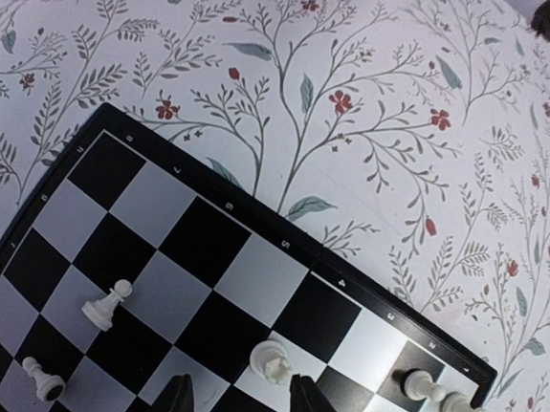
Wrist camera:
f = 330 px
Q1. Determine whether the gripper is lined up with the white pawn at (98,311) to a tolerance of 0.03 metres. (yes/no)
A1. no

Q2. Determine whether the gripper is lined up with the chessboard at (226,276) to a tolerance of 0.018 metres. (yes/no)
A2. yes

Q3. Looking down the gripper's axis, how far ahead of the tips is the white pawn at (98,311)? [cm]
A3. 3.7 centimetres

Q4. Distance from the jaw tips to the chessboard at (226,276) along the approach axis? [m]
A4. 0.060 metres

